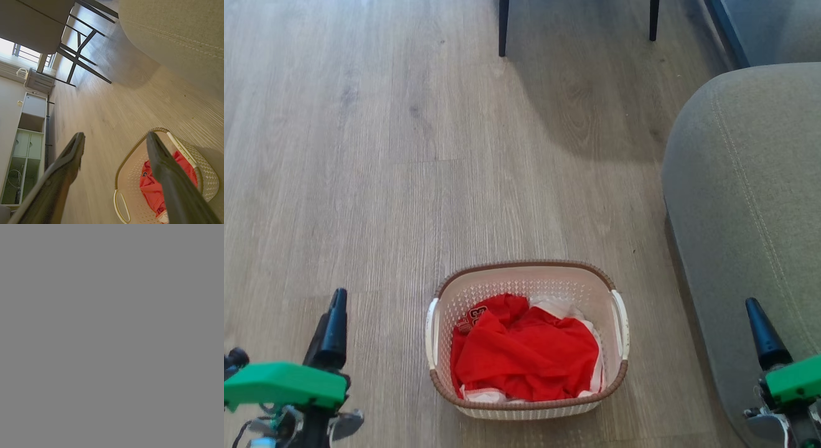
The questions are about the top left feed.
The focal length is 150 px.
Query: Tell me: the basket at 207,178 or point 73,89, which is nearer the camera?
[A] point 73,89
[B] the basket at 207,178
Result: B
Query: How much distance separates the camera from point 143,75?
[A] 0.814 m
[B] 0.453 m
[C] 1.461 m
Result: A
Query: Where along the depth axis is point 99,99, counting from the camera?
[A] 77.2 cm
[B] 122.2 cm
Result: B
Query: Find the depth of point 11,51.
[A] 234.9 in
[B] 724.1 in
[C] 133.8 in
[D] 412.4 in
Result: C
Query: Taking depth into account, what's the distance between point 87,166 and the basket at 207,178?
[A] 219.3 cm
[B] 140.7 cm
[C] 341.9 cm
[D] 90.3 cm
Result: D
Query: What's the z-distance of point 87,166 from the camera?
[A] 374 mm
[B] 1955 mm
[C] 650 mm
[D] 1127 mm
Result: D
